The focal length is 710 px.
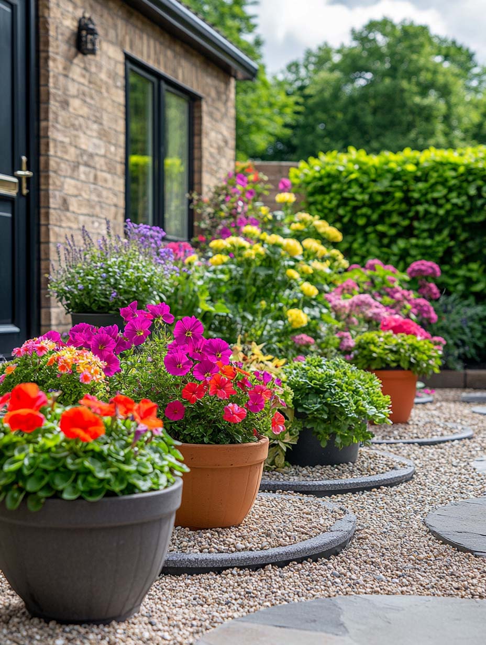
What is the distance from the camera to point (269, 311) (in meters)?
5.15

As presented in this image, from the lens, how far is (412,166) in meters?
7.90

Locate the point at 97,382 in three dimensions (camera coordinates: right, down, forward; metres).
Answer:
(-0.52, 0.22, 2.57)

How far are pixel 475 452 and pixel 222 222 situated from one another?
3.79 meters

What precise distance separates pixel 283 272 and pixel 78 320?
159cm

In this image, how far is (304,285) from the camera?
4.91m

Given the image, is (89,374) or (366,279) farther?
(366,279)

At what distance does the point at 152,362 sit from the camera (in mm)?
2725

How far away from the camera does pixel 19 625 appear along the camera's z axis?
1798 millimetres

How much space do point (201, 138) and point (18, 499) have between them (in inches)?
251

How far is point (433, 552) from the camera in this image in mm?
2590

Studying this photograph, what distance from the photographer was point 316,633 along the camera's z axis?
6.07 ft

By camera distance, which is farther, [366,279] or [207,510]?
[366,279]

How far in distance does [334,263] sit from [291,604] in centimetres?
402

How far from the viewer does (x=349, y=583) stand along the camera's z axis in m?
2.29

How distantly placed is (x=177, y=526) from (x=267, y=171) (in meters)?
7.15

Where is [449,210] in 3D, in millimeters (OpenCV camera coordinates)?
(2237, -1211, 7734)

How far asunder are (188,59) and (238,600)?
6.17 m

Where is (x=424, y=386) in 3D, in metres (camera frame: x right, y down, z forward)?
(1.86, 0.65, 7.29)

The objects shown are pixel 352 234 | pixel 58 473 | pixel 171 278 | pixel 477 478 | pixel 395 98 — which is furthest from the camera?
pixel 395 98

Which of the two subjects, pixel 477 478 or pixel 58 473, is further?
pixel 477 478

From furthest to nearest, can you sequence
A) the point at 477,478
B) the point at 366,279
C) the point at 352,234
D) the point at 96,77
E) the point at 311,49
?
the point at 311,49 > the point at 352,234 > the point at 366,279 > the point at 96,77 > the point at 477,478

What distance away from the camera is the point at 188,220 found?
298 inches
